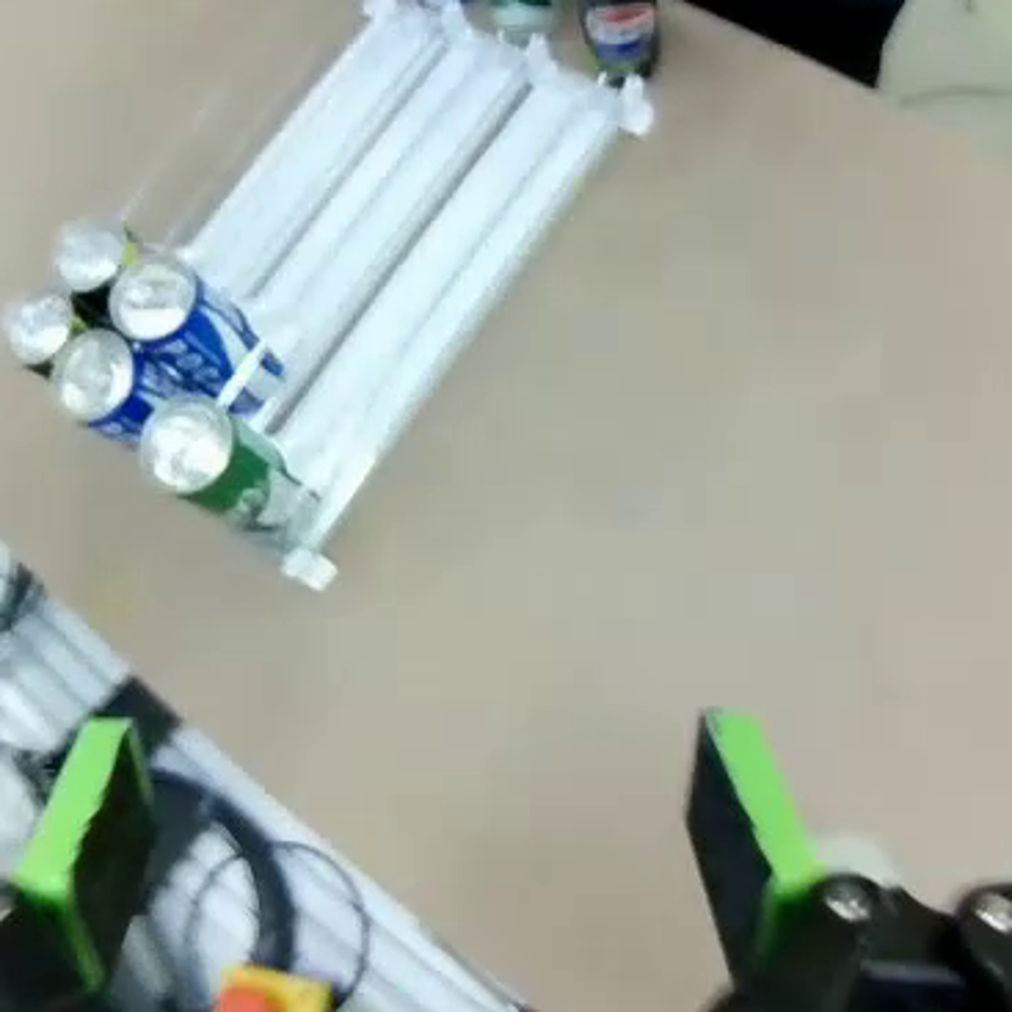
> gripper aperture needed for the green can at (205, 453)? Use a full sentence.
Width-wise, the green can at (205, 453) comes in at 4.6 centimetres.
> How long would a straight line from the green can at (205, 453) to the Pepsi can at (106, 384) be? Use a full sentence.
The distance of the green can at (205, 453) from the Pepsi can at (106, 384) is about 7.7 centimetres.
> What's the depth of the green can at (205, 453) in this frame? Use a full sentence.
Looking through the camera, the green can at (205, 453) is about 48.7 centimetres away.
